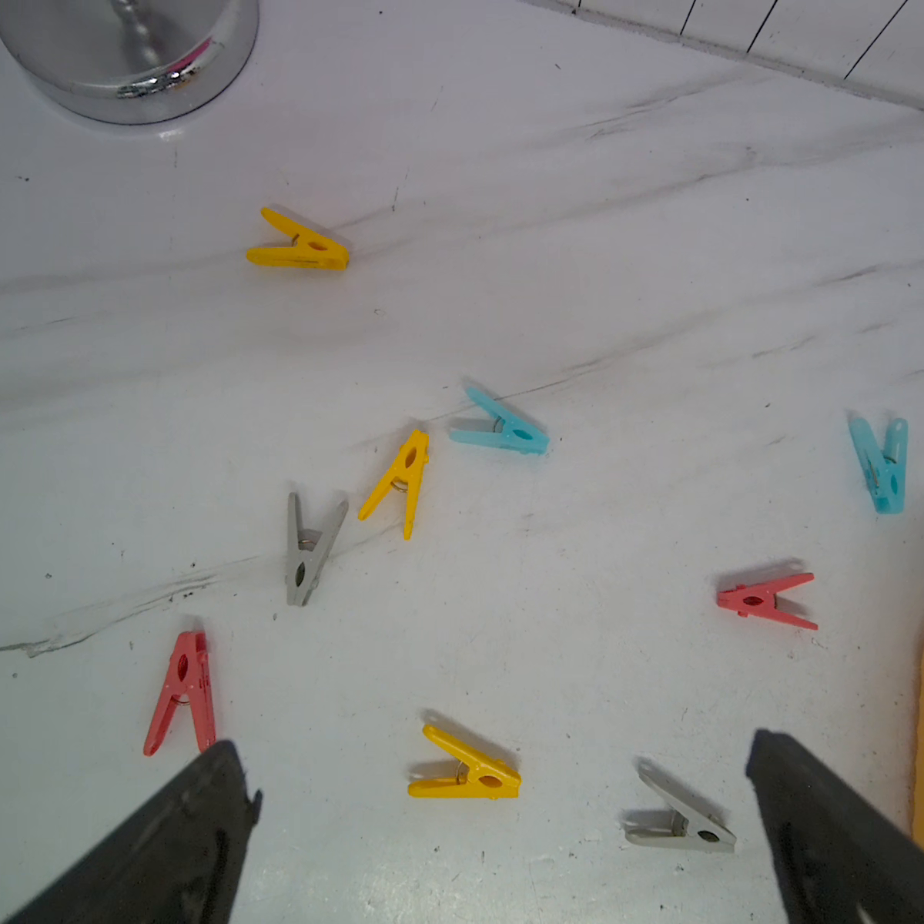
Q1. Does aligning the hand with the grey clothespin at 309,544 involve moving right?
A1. no

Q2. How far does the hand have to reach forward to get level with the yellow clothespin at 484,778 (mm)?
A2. 107 millimetres in the pointing direction.

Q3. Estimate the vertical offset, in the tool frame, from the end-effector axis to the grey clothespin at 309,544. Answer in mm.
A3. Move the gripper 75 millimetres down.

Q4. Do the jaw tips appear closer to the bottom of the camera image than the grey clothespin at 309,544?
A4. Yes.

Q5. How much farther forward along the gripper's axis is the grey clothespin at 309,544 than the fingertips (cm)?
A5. 16.9 centimetres forward.

